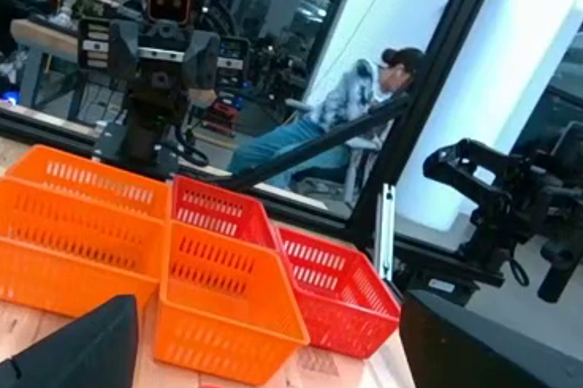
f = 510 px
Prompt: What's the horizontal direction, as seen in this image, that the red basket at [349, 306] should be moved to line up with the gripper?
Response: left

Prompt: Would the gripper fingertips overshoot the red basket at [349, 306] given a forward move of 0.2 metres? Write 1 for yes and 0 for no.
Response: 0

